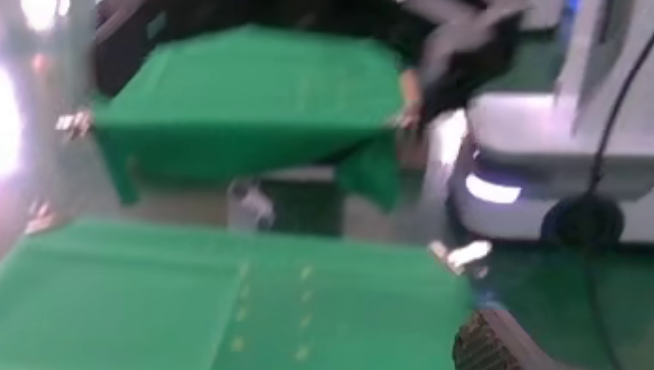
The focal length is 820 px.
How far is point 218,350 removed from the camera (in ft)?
3.032

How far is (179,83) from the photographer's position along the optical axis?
1.738 m

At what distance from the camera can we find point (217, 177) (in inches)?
64.26

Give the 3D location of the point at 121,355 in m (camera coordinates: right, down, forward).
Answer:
(-0.230, 0.192, 0.888)

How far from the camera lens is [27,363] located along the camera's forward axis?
2.784ft

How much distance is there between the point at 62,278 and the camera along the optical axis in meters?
1.011

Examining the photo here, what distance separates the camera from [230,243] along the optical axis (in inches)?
45.35

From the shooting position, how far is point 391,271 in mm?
1130

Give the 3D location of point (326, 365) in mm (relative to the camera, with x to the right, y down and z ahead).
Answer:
(-2, 202, 922)

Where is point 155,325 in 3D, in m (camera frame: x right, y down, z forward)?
(-0.203, 0.166, 0.948)

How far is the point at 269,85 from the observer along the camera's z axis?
1789 mm

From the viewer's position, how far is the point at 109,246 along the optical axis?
3.601 ft
